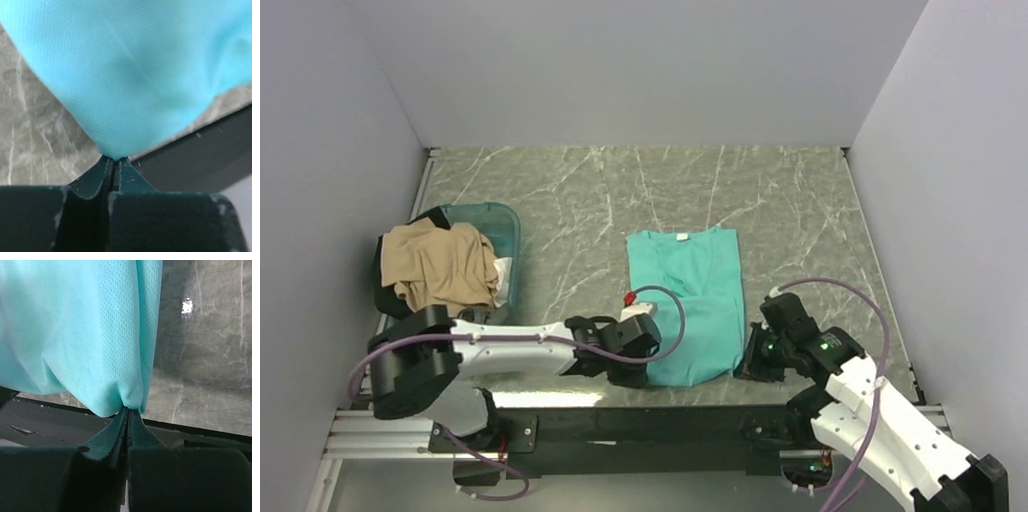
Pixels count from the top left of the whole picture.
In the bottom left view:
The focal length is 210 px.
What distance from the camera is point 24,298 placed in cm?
18.2

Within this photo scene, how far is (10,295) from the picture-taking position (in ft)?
0.616

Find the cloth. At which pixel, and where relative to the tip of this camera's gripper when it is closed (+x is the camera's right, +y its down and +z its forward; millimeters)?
(70, 329), offset (-44, -61, 9)

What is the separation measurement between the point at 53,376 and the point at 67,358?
4.3 centimetres

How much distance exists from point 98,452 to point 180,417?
0.129 meters

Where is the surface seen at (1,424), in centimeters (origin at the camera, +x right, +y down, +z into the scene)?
(-23.4, 7.1, 39.7)

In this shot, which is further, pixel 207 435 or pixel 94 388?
pixel 207 435

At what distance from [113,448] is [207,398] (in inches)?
4.31

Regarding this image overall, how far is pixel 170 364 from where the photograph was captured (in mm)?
157

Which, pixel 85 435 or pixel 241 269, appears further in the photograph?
pixel 85 435

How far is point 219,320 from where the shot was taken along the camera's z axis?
0.404 ft

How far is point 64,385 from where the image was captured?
0.603ft

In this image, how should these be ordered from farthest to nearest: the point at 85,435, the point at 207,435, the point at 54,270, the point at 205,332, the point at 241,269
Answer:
the point at 85,435
the point at 207,435
the point at 54,270
the point at 205,332
the point at 241,269

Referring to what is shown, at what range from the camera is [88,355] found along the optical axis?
0.492 ft

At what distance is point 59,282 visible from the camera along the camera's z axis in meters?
0.155

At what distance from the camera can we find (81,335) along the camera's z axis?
0.152m

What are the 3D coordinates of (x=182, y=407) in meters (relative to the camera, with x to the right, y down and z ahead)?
(0.049, 0.019, 0.177)

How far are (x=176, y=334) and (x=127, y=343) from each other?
38 mm
